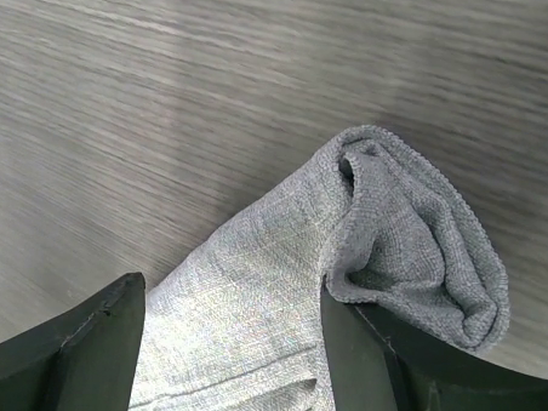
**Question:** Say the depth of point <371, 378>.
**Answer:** 9 cm

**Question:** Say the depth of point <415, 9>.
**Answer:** 12 cm

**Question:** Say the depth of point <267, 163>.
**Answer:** 16 cm

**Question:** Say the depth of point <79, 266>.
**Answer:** 24 cm

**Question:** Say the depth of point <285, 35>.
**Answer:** 14 cm

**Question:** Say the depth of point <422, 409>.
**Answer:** 7 cm

